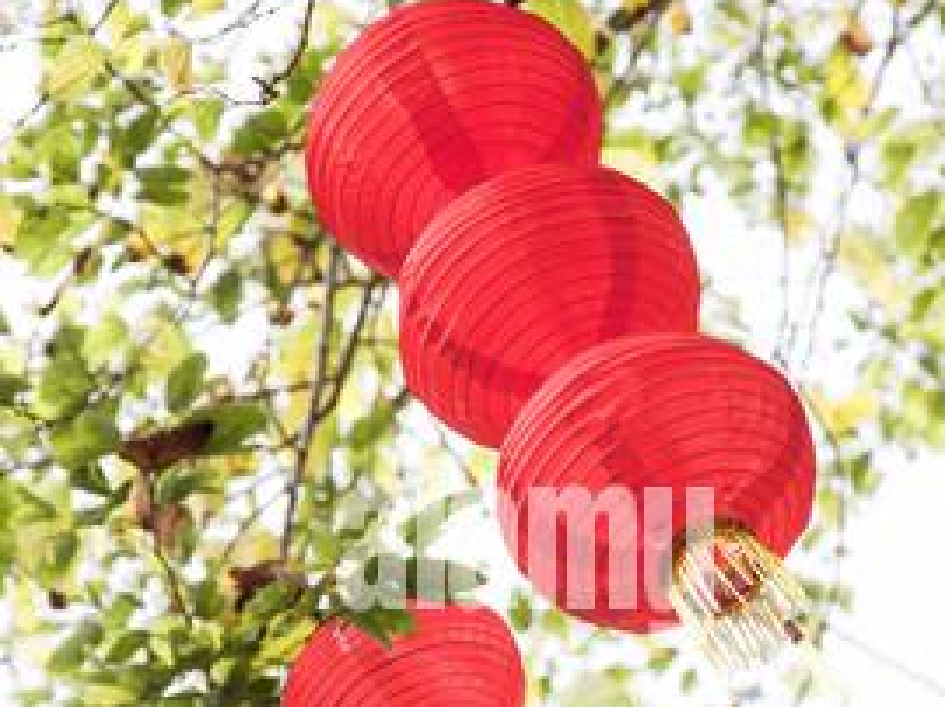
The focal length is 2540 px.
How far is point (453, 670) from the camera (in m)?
2.798
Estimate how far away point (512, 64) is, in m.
2.639
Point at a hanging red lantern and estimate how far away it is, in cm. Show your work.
Position in the image: (652, 495)
Endpoints: (547, 383), (799, 628)
Apparent size = √((799 − 547)² + (628 − 383)²) = 351 px
Real size ≈ 32.1 cm
Depth = focal length × real size / apparent size = 2540 × 32.1 / 351 = 232.3 cm
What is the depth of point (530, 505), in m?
2.328
